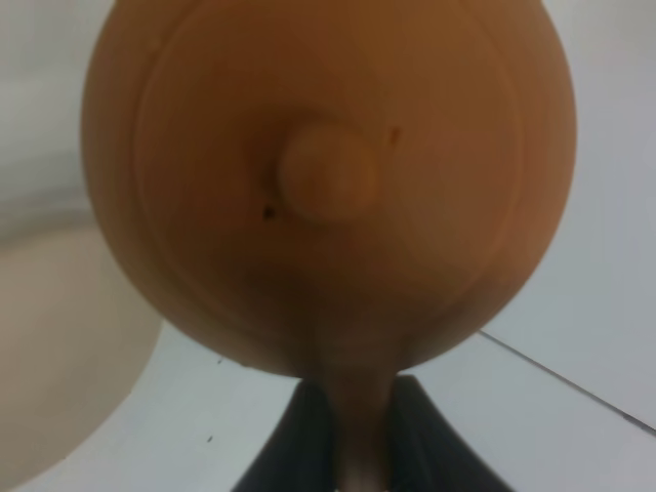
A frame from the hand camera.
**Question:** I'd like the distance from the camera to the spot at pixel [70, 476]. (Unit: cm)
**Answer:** 27.3

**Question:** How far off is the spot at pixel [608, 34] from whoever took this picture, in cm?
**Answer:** 38.0

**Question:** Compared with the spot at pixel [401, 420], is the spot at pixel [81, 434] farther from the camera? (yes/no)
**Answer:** Yes

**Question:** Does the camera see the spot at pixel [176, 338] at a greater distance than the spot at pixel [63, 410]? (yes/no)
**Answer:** Yes

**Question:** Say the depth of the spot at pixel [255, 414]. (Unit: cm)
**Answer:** 41.5

